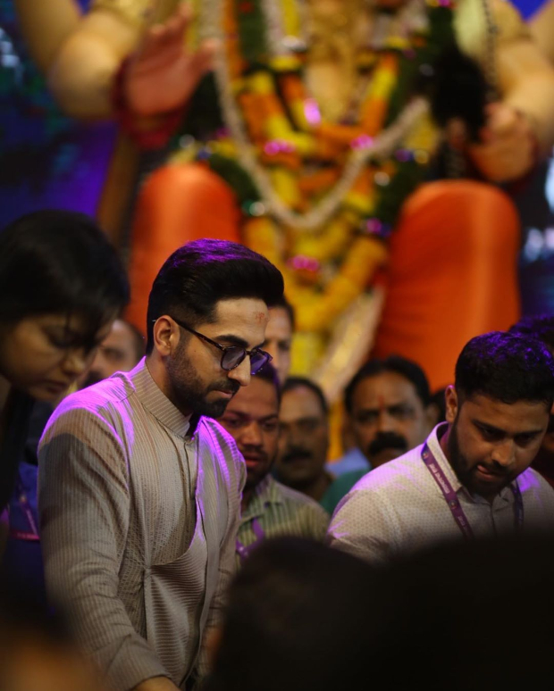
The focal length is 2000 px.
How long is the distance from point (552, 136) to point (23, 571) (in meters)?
5.37

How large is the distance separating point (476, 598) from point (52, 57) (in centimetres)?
772

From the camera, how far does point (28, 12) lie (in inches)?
360

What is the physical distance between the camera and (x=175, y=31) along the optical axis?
794 cm

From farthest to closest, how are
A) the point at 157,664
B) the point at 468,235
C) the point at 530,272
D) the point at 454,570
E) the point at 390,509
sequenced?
the point at 530,272 > the point at 468,235 > the point at 390,509 > the point at 157,664 > the point at 454,570

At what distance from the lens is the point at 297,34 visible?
30.9 ft

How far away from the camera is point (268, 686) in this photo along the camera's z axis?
5.52 ft

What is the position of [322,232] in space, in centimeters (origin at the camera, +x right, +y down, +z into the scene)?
(20, -51, 904)

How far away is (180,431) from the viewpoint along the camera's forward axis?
3820 millimetres

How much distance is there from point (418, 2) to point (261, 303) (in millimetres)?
5878

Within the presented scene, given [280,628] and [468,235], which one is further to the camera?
[468,235]

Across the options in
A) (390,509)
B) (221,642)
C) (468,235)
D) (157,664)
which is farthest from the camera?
(468,235)

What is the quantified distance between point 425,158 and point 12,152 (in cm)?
200

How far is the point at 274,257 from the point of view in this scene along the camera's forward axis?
28.8ft

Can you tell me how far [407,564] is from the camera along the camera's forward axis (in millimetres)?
1655

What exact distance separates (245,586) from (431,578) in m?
0.34

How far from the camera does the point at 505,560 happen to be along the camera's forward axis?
1.59m

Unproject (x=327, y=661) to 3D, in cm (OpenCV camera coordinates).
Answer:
(4, 26, 161)

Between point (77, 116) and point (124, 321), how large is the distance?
262 centimetres

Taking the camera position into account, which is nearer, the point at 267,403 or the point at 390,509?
the point at 390,509

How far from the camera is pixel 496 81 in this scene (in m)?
9.37

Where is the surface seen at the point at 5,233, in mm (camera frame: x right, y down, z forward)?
(-469, -194, 3461)

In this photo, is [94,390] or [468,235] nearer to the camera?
[94,390]
